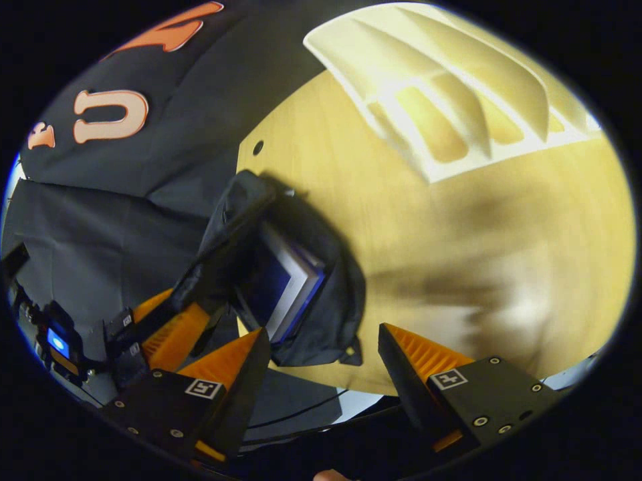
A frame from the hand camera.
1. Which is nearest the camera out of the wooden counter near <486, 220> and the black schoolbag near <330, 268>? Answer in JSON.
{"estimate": "wooden counter"}
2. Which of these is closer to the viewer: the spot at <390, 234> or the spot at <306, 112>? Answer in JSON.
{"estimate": "spot at <390, 234>"}
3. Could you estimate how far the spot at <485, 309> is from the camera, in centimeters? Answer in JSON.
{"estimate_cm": 16.0}
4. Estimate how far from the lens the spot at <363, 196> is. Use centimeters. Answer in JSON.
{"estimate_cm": 27.7}
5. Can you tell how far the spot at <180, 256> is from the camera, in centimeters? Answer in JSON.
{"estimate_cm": 62.0}
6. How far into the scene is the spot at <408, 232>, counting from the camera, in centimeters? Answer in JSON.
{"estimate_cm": 23.2}
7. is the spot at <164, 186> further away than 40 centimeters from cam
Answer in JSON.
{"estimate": true}
